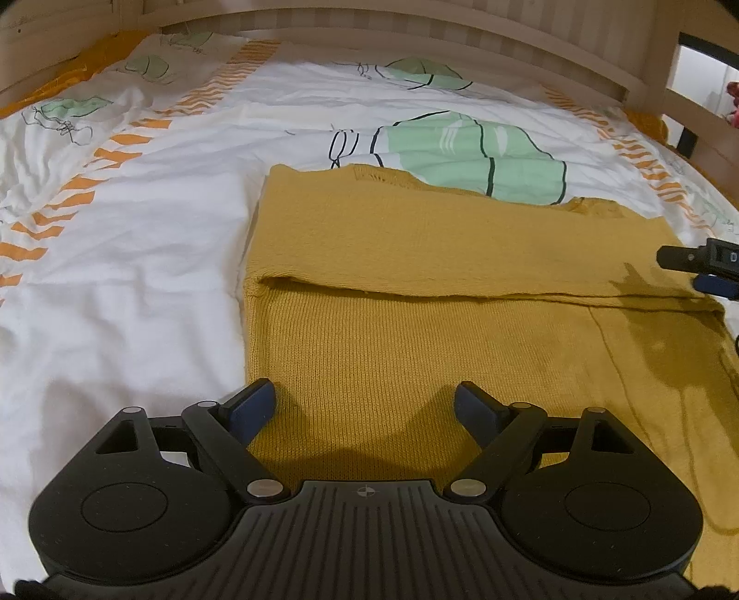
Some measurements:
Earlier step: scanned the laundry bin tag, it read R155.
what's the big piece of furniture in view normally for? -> sleeping on
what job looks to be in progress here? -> It looks like a piece of fabric is being folded on a bed.
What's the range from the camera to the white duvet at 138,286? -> 16 cm
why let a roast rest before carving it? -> Resting helps the meat hold on to its juices when it's cut.
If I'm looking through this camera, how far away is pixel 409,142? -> 33 cm
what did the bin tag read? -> The laundry bin tag read R155.
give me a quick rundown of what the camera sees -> A mustard-yellow ribbed garment or cloth is laid out on a bed with its top part folded over. The bedding is white with orange stripes and green leaf-like patches, and there's a slatted frame behind it. A black gripper fills the bottom of the view, and part of another dark device shows at the right edge.
